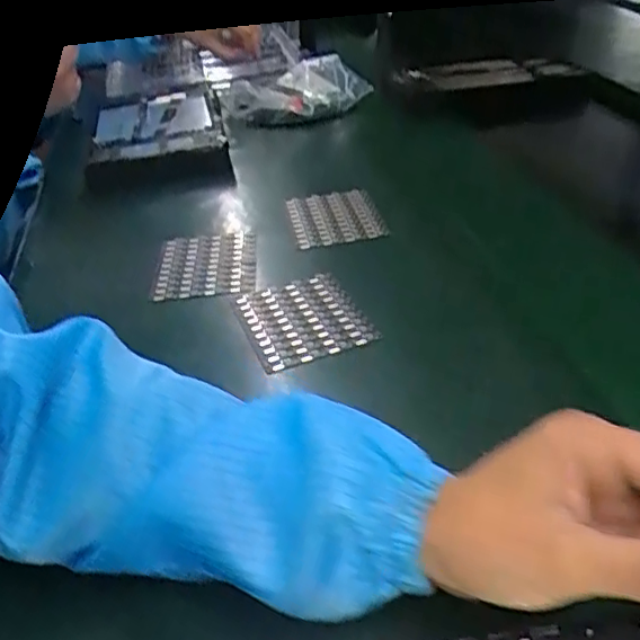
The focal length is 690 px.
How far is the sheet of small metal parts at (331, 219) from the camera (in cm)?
66.2
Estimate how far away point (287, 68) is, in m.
0.941
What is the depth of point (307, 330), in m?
0.507
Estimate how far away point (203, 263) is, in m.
0.581
